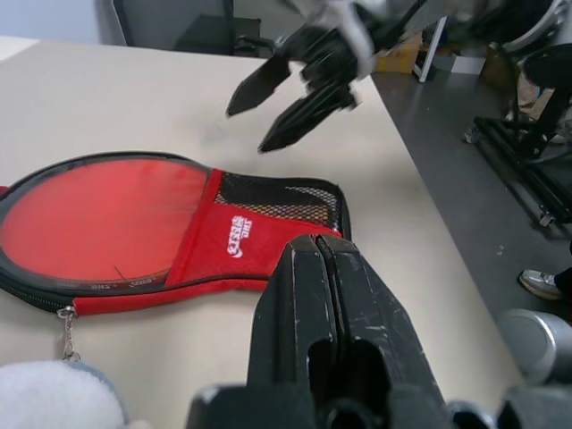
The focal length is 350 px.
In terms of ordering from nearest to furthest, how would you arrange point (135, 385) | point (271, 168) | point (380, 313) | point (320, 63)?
point (380, 313) → point (135, 385) → point (320, 63) → point (271, 168)

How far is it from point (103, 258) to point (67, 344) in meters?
0.06

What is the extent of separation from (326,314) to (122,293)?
0.658ft

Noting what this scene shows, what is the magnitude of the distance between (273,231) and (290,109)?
9.7cm

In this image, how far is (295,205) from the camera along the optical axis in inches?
12.16

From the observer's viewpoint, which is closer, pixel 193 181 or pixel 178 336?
pixel 178 336

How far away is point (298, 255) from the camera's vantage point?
3.08 inches

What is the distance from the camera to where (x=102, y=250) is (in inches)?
9.92

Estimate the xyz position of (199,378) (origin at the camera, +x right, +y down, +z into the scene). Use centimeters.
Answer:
(-4.9, 9.1, 19.7)

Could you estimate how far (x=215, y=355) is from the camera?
20.8 centimetres

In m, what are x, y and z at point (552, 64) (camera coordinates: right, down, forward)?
(0.223, -0.127, 0.291)

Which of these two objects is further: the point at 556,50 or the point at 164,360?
the point at 556,50

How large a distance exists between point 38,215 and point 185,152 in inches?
5.89

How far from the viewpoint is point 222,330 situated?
0.719ft

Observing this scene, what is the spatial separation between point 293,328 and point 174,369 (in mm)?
166

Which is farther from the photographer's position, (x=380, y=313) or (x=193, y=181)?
(x=193, y=181)

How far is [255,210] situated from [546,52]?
27.4cm

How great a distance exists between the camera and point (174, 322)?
220 millimetres

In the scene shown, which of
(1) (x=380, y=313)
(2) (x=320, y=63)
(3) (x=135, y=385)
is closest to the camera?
(1) (x=380, y=313)

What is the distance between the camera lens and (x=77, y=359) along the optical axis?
0.643ft

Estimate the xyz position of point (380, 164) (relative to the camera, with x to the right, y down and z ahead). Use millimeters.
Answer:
(105, -58, 393)

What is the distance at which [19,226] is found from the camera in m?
0.26

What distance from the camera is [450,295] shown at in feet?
0.88
